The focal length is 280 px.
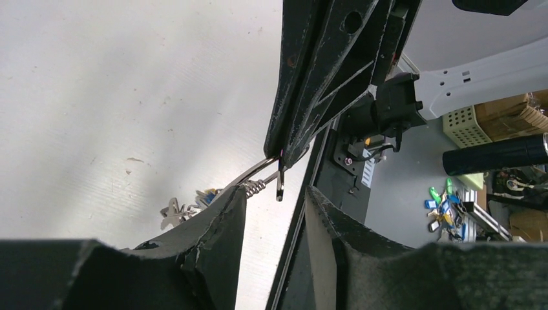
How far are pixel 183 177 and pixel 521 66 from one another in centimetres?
44.7

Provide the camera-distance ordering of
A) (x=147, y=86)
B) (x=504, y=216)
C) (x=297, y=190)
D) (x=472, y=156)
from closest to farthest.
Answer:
(x=147, y=86) < (x=297, y=190) < (x=472, y=156) < (x=504, y=216)

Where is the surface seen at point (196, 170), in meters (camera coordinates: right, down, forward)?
(-0.105, 0.017, 0.361)

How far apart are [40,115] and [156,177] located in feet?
0.418

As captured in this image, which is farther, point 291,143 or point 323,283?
point 291,143

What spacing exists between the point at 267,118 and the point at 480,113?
58.3cm

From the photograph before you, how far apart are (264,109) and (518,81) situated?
0.343m

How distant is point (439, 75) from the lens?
16.67 inches

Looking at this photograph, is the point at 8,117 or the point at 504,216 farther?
the point at 504,216

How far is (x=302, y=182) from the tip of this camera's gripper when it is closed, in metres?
0.311

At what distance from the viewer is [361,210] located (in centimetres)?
52.4

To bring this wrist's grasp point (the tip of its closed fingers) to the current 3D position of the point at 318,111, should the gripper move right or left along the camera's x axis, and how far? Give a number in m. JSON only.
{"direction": "right", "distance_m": 0.026}

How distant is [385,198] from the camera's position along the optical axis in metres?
0.575

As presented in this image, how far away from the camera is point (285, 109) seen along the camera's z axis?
151 millimetres

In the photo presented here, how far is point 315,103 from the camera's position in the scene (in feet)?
0.485

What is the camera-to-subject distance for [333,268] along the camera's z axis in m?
0.071

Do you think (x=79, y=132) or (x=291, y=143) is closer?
(x=291, y=143)

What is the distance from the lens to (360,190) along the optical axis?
21.00 inches

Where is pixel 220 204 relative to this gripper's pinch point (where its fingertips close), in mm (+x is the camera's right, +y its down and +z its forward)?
(-21, 0, -37)

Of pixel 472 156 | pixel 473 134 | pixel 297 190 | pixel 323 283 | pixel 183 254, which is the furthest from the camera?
pixel 473 134

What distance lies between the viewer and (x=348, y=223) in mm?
92

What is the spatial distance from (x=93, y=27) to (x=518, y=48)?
0.516m

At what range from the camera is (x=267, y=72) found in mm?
458

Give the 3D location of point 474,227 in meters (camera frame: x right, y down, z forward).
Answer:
(0.550, 0.195, 0.776)

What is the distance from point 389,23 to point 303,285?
1.246ft

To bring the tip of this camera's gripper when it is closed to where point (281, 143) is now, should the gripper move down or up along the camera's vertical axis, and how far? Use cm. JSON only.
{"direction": "up", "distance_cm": 2.6}

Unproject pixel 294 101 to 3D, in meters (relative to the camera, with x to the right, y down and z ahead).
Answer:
(0.009, -0.030, 0.151)
